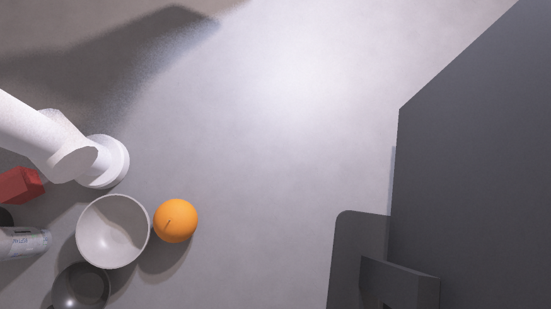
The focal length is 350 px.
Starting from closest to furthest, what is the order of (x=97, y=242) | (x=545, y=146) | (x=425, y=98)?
1. (x=545, y=146)
2. (x=425, y=98)
3. (x=97, y=242)

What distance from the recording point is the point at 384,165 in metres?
0.72

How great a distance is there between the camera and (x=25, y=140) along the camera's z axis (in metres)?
0.45

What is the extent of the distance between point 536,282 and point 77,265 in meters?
0.69

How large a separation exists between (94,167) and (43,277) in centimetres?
24.6

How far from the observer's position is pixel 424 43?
77.2 centimetres

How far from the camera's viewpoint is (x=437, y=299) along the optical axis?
0.40m

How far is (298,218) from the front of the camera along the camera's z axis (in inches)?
27.40

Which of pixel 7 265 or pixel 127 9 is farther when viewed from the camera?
pixel 127 9

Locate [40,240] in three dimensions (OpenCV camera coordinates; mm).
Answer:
(-436, 159, 650)

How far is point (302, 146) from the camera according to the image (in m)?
0.72

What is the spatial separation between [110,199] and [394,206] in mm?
522

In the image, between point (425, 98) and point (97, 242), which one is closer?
point (425, 98)

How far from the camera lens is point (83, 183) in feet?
2.20

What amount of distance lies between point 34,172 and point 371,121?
0.69 metres

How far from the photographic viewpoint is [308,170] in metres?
0.71

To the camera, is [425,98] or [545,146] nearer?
[545,146]

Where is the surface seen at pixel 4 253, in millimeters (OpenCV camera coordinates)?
(-439, 161, 566)

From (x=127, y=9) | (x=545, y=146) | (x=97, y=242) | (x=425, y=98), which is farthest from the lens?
(x=127, y=9)

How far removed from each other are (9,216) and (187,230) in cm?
36.6

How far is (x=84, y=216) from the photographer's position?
648mm

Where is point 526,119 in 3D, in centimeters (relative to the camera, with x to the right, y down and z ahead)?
(21.6, -3.0, 30.2)

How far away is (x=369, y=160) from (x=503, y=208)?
1.331 feet
